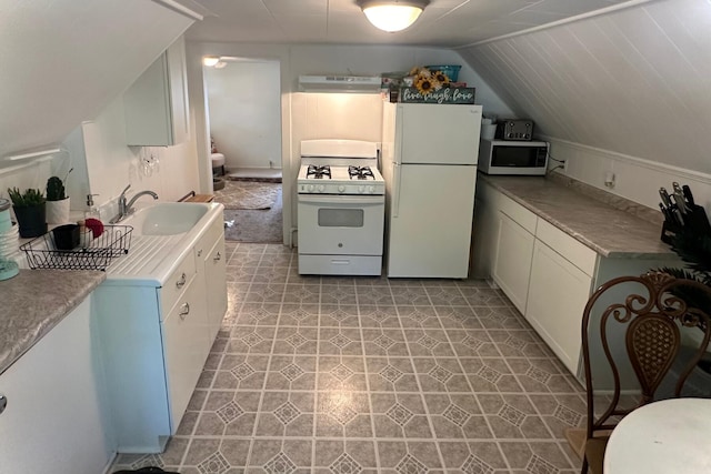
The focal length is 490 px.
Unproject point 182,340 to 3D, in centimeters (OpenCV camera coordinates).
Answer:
(-80, 48, 227)

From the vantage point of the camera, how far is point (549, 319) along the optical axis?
9.79ft

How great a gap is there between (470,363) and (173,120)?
2315mm

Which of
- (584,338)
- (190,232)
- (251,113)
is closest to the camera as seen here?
(584,338)

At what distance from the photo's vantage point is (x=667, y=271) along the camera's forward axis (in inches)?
84.9

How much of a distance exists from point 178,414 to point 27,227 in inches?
41.1

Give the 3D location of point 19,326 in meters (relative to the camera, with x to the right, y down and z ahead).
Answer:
(-1.00, 0.27, 1.44)

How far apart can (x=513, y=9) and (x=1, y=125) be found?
2.28 m

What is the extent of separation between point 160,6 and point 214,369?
1.89 metres

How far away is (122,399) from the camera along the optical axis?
208cm

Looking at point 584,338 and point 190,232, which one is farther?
point 190,232

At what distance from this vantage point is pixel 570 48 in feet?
8.94

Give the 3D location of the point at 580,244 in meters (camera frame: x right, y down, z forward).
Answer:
(1.21, 0.04, 2.62)

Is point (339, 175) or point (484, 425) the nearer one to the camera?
point (484, 425)

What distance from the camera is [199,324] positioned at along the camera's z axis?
8.39ft

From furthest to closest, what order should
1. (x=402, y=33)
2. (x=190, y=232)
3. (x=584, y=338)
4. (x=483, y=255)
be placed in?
1. (x=483, y=255)
2. (x=402, y=33)
3. (x=190, y=232)
4. (x=584, y=338)

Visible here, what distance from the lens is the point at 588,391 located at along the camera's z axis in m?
1.67

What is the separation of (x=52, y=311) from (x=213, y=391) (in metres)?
1.22

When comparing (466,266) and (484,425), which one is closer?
(484,425)

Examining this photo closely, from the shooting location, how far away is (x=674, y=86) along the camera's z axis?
2244mm

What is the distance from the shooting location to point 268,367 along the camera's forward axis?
112 inches

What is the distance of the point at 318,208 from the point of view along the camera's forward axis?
401 centimetres

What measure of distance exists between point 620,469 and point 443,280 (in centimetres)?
308
